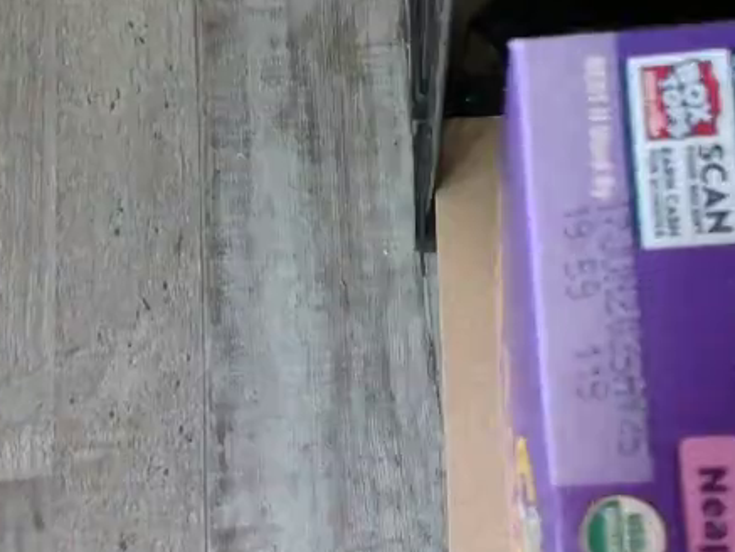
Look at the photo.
What is the depth value of the spot at x=143, y=2? Tell me briefly.
Answer:
0.419 metres or so.
Would you say the spot at x=175, y=456 sits under 0.9 metres away from the camera?
Answer:
yes
What depth would a depth sensor at the camera report for the spot at x=167, y=27? Answer in a sentence.
Answer:
The spot at x=167, y=27 sits about 0.417 metres away.
